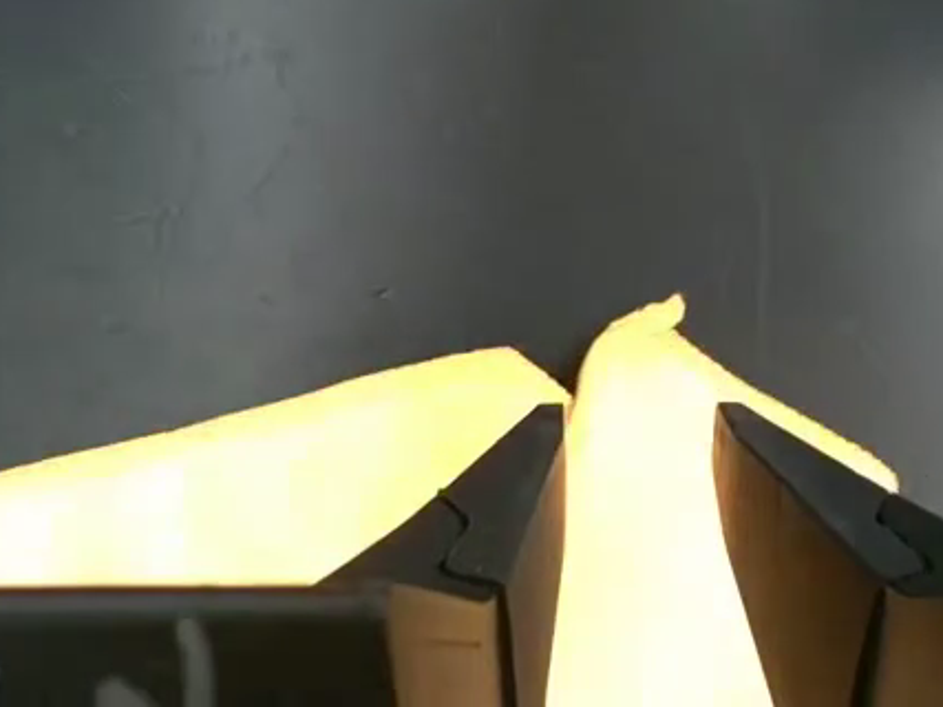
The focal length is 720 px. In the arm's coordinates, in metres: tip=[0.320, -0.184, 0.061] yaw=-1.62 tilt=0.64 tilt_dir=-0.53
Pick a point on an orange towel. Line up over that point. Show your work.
Orange towel: at (634, 387)
Where the gripper would land: (533, 450)
Gap right in the image ≈ 0.020 m
Gap up in the image ≈ 0.014 m
Image right, in the arm's axes = (cos(yaw), sin(yaw)) = (cos(-1.62), sin(-1.62)) = (-0.049, -0.999)
Image up, in the arm's axes = (-sin(yaw), cos(yaw)) = (0.999, -0.049)
Move = gap right × image right + gap up × image up = 0.020 × (-0.049, -0.999) + 0.014 × (0.999, -0.049) = (0.013, -0.021) m
Goal = tip + move = (0.320, -0.184) + (0.013, -0.021) = (0.333, -0.205) m
Length of the move = √(0.013² + (-0.021)²) = 0.025 m
Already lined up (within 0.02 m)? 0.025 ≥ 0.02, so no
